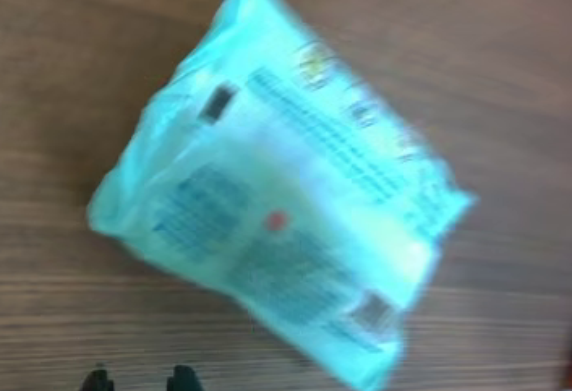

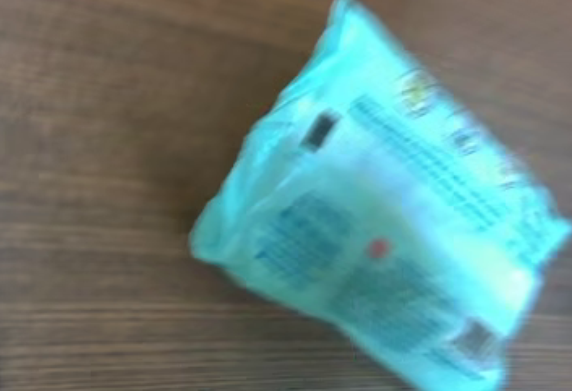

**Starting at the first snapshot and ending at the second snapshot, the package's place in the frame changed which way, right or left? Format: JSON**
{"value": "right"}

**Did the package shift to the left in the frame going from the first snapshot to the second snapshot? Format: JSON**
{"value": "no"}

